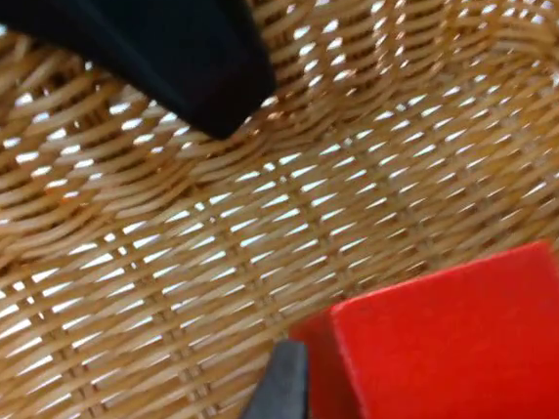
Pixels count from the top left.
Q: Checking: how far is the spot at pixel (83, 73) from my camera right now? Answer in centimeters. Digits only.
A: 14.8
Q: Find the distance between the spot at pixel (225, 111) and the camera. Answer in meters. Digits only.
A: 0.156
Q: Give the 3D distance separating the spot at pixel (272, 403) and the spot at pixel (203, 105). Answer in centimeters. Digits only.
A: 8.5
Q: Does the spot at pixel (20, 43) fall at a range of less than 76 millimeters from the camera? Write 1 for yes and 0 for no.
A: 0
